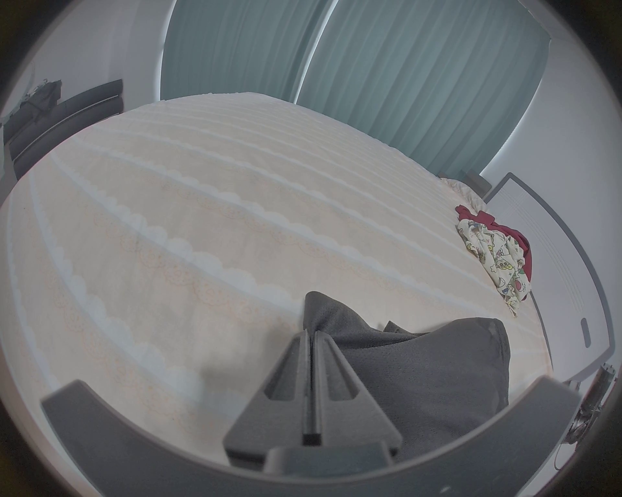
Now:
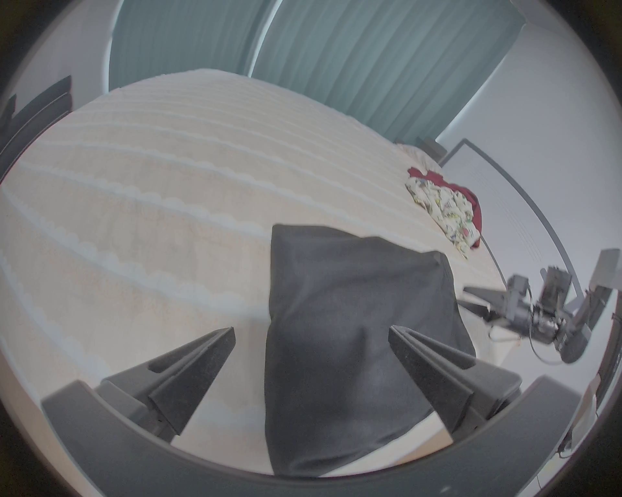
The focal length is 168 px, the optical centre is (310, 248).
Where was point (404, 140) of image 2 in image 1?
[448, 174]
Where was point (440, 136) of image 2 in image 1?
[485, 169]
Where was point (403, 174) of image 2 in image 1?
[453, 214]
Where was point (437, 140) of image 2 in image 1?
[482, 174]
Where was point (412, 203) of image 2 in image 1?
[465, 250]
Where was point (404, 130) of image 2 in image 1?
[448, 163]
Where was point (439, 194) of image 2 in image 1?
[492, 240]
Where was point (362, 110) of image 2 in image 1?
[407, 141]
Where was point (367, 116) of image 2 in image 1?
[411, 148]
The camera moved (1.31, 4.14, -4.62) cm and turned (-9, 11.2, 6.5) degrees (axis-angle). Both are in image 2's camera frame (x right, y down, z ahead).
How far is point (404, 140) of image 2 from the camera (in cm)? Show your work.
Match in image 1: (448, 174)
Lens distortion: too large to triangulate
Depth ≈ 138.2 cm
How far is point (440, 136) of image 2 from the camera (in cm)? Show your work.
Match in image 1: (485, 169)
Lens distortion: too large to triangulate
Depth ≈ 121.1 cm
